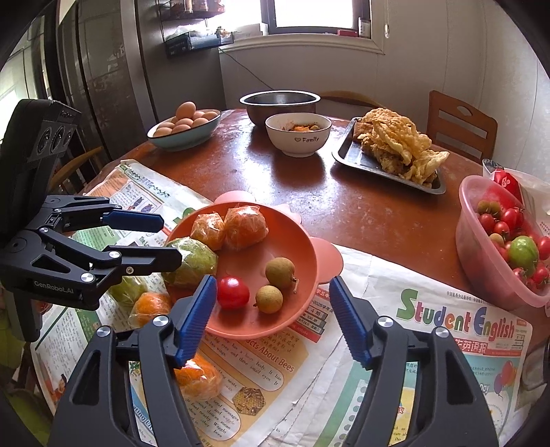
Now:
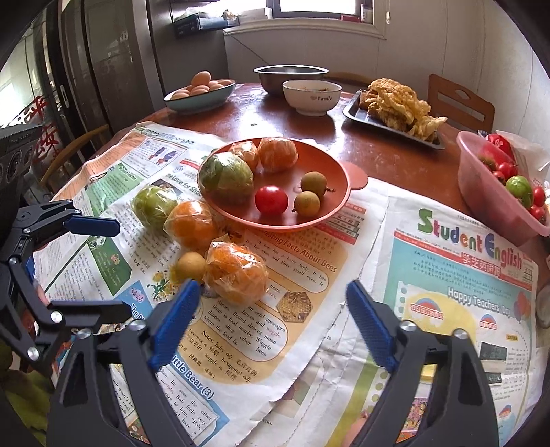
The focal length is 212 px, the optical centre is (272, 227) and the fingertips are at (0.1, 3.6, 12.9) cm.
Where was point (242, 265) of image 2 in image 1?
[191, 380]
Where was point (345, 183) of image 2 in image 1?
[315, 273]
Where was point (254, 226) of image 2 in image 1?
[210, 330]
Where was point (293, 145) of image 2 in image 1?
[262, 218]
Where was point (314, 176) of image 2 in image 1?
[278, 266]
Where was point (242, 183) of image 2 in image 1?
[201, 275]
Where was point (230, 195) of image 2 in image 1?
[190, 286]
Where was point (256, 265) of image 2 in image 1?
[204, 381]
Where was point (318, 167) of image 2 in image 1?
[288, 244]
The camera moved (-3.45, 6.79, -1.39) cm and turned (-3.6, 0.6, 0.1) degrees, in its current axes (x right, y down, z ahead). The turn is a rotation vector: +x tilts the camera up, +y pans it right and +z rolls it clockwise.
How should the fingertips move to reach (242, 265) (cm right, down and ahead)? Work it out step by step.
In image 1: (191, 380)
Lens distortion: too large to triangulate
Depth by eye ≈ 11.9 cm
Right of the camera = (x - centre x) · depth / focal length = (242 - 272) · 11.9 / 212 = -1.7 cm
Down from the camera = (y - centre y) · depth / focal length = (265 - 227) · 11.9 / 212 = 2.1 cm
Offset = (right, down, depth) - fingertips = (-1.7, 2.1, 11.9) - (0.1, 3.6, 12.9) = (-1.8, -1.5, -1.0) cm
Between the fingers? maybe
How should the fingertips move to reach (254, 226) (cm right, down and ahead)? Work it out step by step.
In image 1: (210, 330)
Lens distortion: too large to triangulate
Depth by eye ≈ 15.4 cm
Right of the camera = (x - centre x) · depth / focal length = (254 - 272) · 15.4 / 212 = -1.3 cm
Down from the camera = (y - centre y) · depth / focal length = (226 - 227) · 15.4 / 212 = -0.1 cm
Offset = (right, down, depth) - fingertips = (-1.3, -0.1, 15.4) - (0.1, 3.6, 12.9) = (-1.4, -3.7, 2.5) cm
Between the fingers? no
